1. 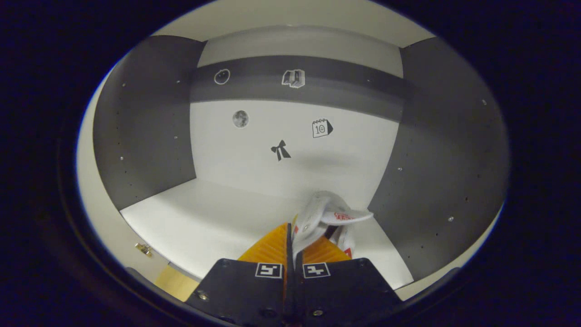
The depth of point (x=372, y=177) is 28.8 cm.
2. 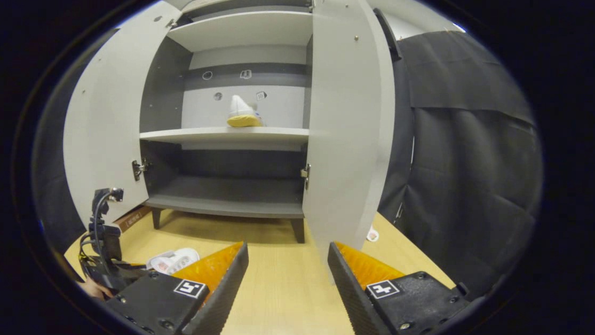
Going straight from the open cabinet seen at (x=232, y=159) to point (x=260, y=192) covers 21.0 cm.
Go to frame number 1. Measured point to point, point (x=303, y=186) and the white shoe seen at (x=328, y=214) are 20.2 cm apart.
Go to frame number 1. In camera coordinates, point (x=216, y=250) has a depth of 14.9 cm.
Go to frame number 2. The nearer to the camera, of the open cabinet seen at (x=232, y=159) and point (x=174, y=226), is point (x=174, y=226).
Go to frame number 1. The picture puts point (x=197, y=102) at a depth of 27.1 cm.
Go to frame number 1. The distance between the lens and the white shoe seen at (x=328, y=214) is 12.5 cm.
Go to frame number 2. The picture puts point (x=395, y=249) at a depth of 37.9 cm.
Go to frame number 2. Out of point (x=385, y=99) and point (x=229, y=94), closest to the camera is point (x=385, y=99).
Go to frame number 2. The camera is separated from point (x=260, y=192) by 45.5 cm.
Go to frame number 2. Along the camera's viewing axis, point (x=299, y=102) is 60.5 cm out.
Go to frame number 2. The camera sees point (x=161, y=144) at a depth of 41.0 cm.
